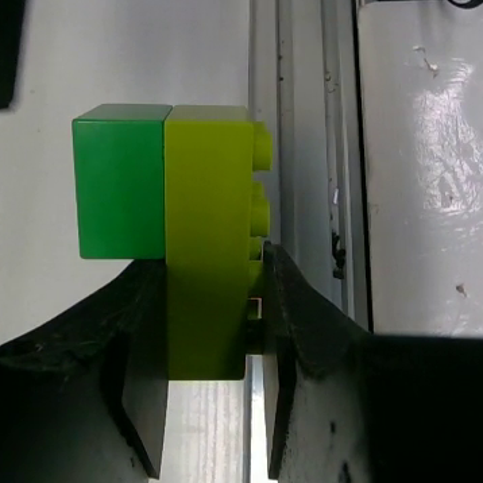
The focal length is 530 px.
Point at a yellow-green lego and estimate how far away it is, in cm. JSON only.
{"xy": [217, 212], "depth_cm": 12.1}
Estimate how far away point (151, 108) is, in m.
0.130
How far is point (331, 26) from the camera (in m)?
0.344
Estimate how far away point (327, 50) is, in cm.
33.9
